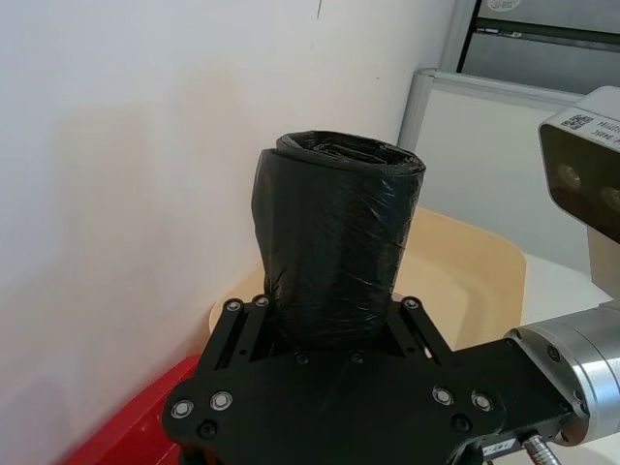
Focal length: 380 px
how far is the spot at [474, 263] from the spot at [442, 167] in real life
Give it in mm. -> 335 mm
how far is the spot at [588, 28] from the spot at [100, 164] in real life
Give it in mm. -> 1170 mm
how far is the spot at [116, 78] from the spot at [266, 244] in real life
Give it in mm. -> 119 mm
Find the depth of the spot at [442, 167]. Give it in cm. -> 81.8 cm
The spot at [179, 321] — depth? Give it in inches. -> 11.7 in
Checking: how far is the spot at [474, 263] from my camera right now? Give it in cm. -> 54.5 cm
